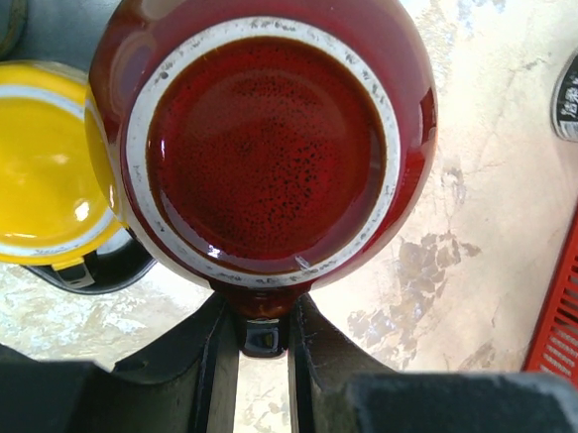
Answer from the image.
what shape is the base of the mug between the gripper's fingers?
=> round, like a circle
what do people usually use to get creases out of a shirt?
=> an iron
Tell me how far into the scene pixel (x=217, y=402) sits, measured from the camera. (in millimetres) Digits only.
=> 92
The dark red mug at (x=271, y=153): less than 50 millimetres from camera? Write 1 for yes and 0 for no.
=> 0
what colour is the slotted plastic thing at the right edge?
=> it's red.
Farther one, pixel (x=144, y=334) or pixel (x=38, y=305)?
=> pixel (x=144, y=334)
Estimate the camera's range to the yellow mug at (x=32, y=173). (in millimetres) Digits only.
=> 151
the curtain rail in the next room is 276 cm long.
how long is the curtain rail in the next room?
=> the curtain rail is 276 cm long.
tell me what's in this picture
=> a gripper is holding an upside-down mug above a worn, pale surface, with another mug beside it and a slotted plastic item at the right edge.
